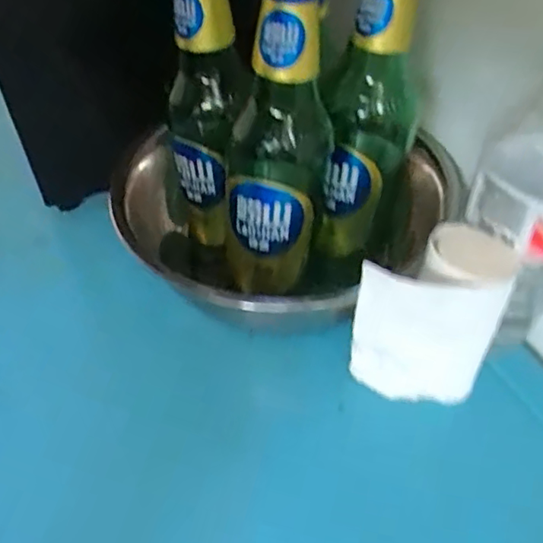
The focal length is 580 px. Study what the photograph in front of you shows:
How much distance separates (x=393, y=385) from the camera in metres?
0.403

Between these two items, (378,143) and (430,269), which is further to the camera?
(378,143)

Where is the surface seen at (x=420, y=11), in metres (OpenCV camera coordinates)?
(0.090, -0.157, 0.350)

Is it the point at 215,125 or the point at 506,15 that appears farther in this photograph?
the point at 215,125

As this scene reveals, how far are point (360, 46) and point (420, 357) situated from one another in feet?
0.651

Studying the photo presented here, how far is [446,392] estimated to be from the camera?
395mm

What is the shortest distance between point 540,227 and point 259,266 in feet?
0.577

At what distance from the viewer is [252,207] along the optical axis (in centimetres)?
36.6

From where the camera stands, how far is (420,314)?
0.348 meters

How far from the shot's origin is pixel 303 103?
1.169 ft

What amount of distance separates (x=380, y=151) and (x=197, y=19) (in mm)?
172

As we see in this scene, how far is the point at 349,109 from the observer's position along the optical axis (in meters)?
0.366

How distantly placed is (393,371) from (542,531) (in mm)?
136

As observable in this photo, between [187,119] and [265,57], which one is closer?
[265,57]

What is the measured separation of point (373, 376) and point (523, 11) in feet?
0.810

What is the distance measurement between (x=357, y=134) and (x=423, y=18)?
95 millimetres

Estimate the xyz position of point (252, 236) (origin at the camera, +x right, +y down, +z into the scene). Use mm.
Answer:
(-12, -23, 381)

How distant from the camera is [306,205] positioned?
36.0cm

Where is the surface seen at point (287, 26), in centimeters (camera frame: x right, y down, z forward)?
(0.8, -12.7, 30.1)

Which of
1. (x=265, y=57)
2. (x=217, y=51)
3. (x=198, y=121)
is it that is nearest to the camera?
(x=265, y=57)

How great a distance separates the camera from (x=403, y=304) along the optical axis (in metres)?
0.344

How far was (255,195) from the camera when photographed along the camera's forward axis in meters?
0.357

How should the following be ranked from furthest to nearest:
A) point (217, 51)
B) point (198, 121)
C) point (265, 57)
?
point (198, 121) → point (217, 51) → point (265, 57)
